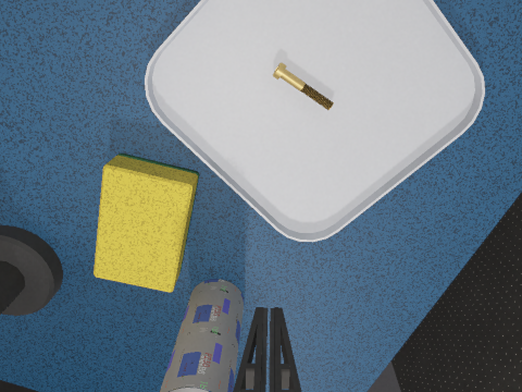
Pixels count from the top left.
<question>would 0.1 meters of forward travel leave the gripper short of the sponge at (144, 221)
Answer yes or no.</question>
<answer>Yes.</answer>
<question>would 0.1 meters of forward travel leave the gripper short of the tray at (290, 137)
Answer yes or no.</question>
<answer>Yes.</answer>
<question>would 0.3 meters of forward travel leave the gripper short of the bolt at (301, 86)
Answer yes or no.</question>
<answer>No.</answer>
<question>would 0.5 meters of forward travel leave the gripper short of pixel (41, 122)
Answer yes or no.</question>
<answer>No.</answer>
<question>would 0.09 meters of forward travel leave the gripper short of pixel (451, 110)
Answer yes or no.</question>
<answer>Yes.</answer>
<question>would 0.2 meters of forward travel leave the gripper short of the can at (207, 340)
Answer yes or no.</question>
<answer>No.</answer>
